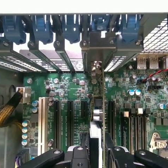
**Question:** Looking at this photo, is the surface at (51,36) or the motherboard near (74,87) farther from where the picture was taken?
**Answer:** motherboard near (74,87)

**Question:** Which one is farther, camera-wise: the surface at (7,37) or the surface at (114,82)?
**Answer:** surface at (114,82)

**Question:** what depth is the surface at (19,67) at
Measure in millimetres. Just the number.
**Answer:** 175

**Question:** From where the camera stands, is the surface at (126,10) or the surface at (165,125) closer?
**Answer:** surface at (126,10)

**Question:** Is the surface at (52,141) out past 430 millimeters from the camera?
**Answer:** no

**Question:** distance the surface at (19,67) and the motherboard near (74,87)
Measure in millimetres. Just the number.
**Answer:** 82

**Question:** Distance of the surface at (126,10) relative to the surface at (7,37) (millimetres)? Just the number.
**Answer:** 80

